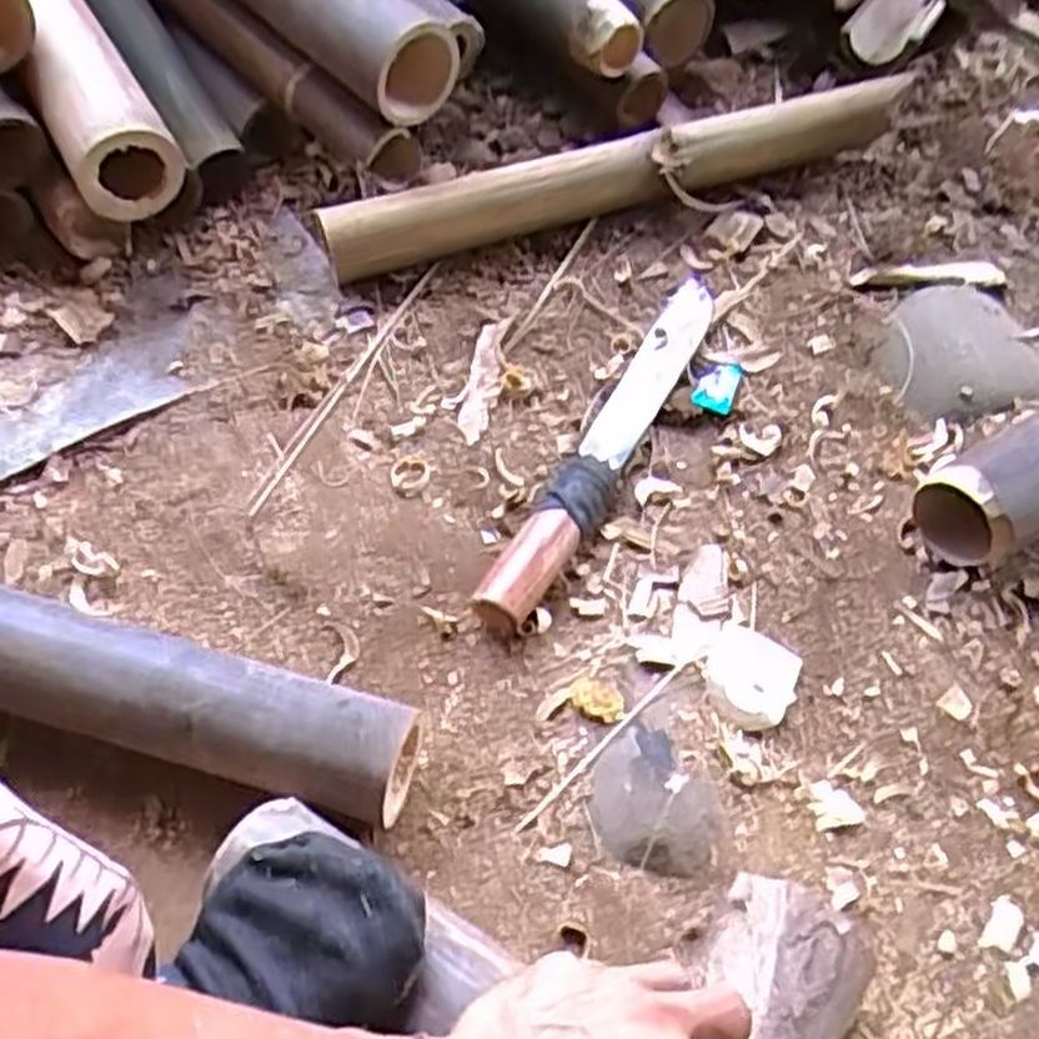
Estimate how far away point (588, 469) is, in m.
0.676
